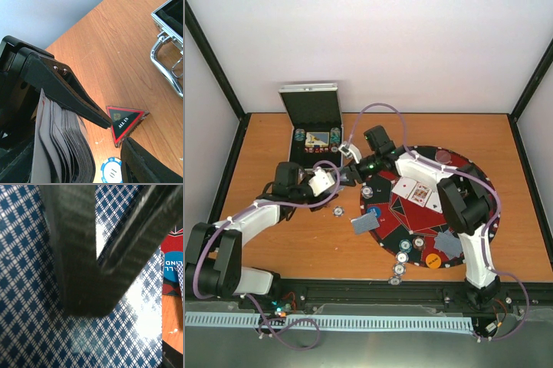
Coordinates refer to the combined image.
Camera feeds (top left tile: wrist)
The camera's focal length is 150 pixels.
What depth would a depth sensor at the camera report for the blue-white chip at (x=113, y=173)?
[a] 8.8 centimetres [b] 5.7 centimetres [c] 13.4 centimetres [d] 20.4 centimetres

[d] 20.4 centimetres

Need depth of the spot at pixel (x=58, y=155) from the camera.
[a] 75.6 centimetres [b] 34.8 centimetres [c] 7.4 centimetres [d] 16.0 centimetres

[c] 7.4 centimetres

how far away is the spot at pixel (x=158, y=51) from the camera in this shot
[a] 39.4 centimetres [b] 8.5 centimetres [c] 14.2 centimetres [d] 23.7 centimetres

[d] 23.7 centimetres

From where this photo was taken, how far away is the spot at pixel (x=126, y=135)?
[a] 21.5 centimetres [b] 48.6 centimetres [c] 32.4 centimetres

[a] 21.5 centimetres

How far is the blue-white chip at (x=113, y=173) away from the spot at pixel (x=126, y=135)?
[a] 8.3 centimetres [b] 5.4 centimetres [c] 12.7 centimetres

[b] 5.4 centimetres

